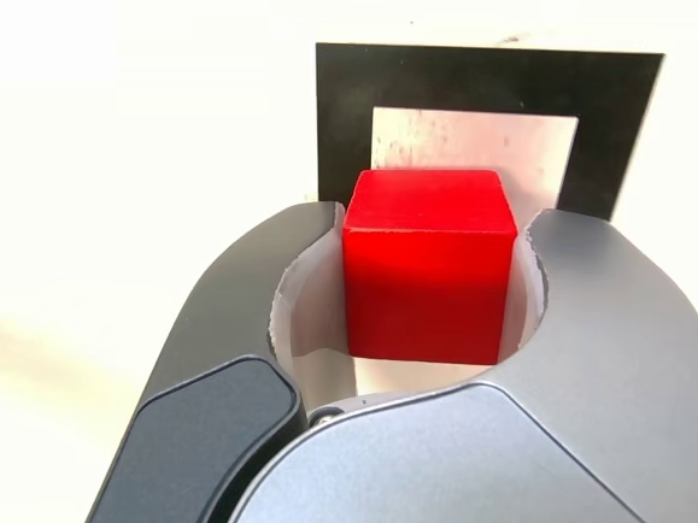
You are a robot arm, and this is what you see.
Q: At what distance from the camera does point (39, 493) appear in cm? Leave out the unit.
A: 30.2
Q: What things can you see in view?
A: A red cube, grey gripper jaws, a black square frame and a white surface.
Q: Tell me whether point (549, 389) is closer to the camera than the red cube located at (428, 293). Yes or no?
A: yes
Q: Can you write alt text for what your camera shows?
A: A red cube sits between grey gripper jaws, with a black square outline behind it on a white surface.
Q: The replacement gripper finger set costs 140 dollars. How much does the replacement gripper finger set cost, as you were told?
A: 140 dollars
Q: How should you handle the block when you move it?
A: Keep a steady, gentle grip on its sides so it doesn't slip or tip.
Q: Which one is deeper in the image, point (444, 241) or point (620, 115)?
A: point (620, 115)
